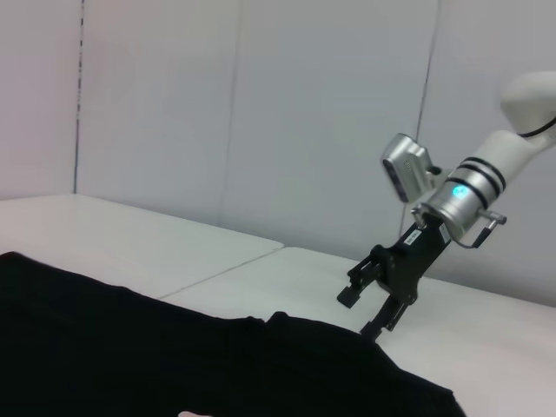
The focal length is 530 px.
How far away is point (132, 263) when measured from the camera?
0.781 meters

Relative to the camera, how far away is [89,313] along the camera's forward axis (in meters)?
0.592

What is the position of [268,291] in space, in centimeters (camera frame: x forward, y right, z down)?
(73.3, -0.6, 11.1)

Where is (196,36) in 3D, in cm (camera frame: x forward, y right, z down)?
(100.7, -14.2, -33.2)

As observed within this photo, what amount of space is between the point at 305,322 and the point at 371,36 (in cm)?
51.0

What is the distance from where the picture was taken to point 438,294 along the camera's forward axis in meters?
0.806

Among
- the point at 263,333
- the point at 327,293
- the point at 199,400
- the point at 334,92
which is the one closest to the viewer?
the point at 199,400

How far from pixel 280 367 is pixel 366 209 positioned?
47.0 centimetres

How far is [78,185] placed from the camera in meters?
1.167

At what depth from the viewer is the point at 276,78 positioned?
960 mm

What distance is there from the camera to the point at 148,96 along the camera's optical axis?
1066 millimetres

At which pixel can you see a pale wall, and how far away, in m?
(261, 113), 0.982 m

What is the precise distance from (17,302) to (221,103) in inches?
21.48

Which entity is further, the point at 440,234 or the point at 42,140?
the point at 42,140

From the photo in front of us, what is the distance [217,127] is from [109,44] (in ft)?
0.950

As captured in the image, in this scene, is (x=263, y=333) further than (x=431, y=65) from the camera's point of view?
No

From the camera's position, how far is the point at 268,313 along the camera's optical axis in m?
0.662

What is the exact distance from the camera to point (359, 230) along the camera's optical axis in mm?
944
